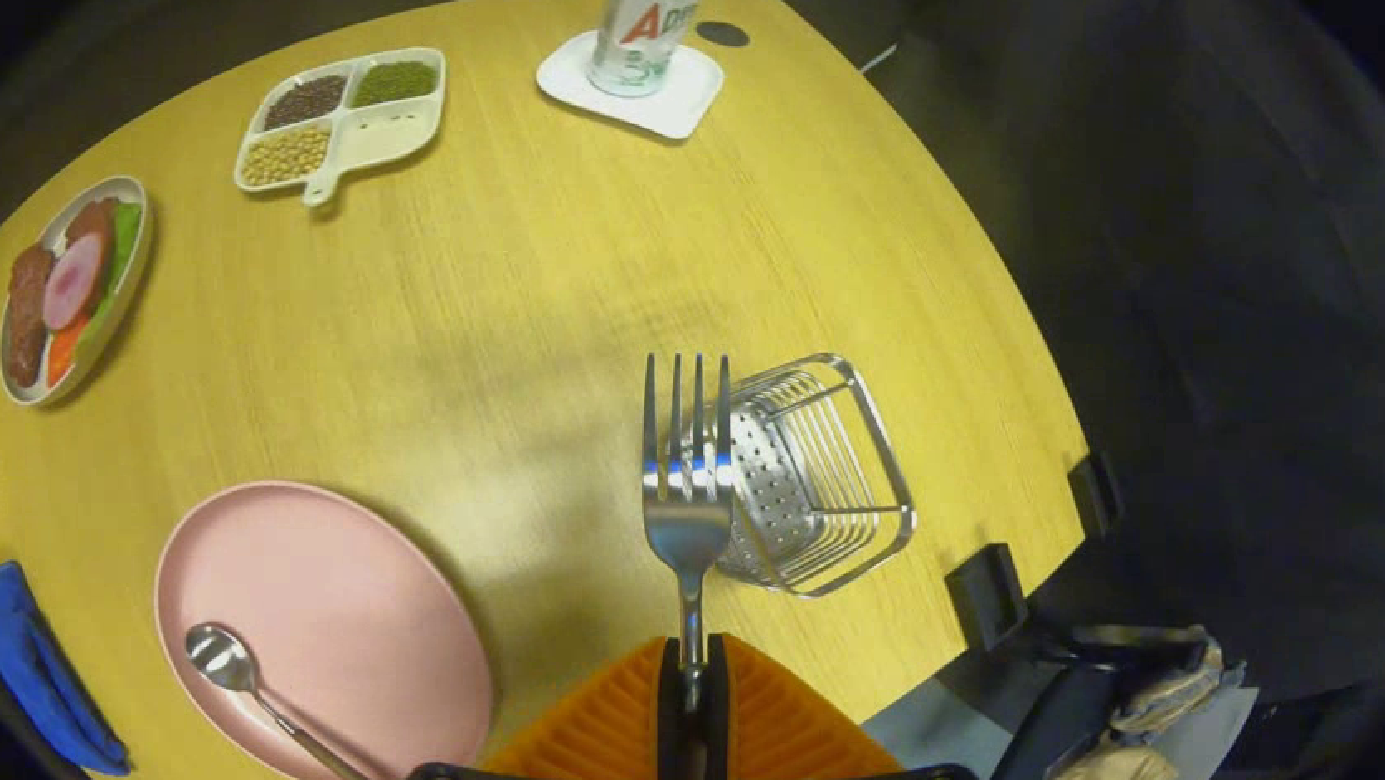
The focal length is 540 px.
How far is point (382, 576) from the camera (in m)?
0.227
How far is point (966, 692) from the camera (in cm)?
113.3
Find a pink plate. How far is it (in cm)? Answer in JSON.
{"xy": [286, 565], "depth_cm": 21.0}
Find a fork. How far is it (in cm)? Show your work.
Pixel: (707, 531)
Edges: (647, 533), (730, 533)
Apparent size = 730 − 647 = 83 px
Actual size ≈ 2.3 cm
Distance = focal length × actual size / apparent size = 540 × 2.3 / 83 = 15.0 cm
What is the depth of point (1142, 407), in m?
0.530
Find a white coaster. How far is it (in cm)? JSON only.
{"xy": [662, 113], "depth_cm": 36.4}
